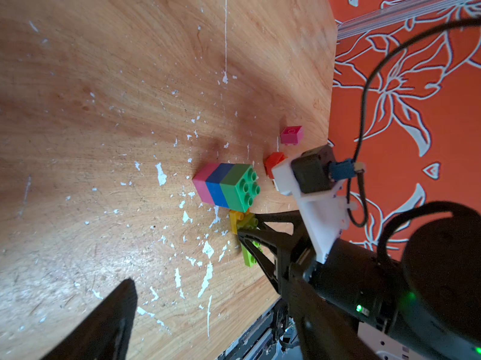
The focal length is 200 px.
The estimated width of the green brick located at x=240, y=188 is 3.6 centimetres.
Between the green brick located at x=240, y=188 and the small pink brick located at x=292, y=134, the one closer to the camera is the green brick.
